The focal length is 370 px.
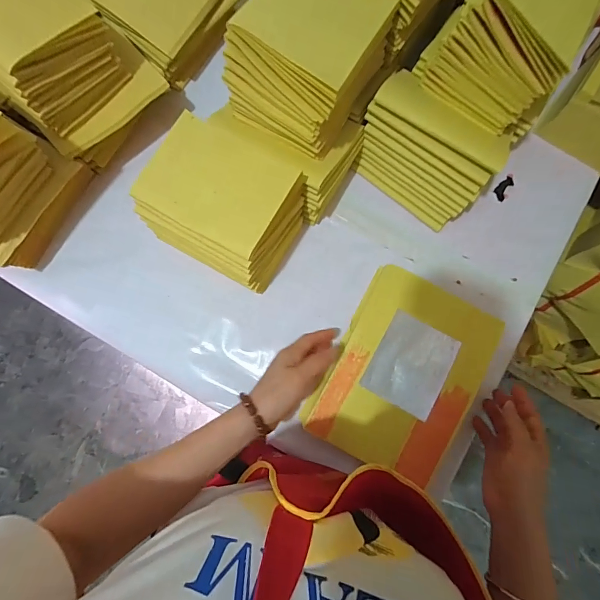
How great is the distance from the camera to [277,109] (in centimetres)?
38.3

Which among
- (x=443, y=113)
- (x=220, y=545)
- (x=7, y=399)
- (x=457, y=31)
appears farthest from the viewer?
(x=7, y=399)

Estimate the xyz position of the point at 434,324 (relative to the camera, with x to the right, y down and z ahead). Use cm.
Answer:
(16.3, 3.0, 44.6)

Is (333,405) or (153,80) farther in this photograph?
(153,80)

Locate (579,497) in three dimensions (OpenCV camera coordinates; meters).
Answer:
(0.998, 0.707, 1.316)

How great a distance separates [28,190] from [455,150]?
1.643ft

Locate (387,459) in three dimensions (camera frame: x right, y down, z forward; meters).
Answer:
(0.100, 0.183, 0.421)

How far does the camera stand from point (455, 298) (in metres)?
0.455

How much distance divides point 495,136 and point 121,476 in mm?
538

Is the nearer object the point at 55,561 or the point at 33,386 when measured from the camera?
the point at 55,561

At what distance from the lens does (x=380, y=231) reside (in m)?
0.505

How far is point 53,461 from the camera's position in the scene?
1282 millimetres

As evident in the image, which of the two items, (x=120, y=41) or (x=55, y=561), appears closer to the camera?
(x=55, y=561)

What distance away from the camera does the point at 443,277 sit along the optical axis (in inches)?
19.59

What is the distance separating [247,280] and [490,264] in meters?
0.331

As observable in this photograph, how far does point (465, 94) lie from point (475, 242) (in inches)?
7.32

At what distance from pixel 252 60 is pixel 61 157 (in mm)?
274

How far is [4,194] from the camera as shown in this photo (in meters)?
0.408

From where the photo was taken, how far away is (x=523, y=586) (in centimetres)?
32.4

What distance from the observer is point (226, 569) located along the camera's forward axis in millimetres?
183

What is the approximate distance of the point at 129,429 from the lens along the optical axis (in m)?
1.335

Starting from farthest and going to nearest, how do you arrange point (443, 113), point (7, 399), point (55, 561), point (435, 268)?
point (7, 399)
point (435, 268)
point (443, 113)
point (55, 561)

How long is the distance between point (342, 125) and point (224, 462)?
392mm
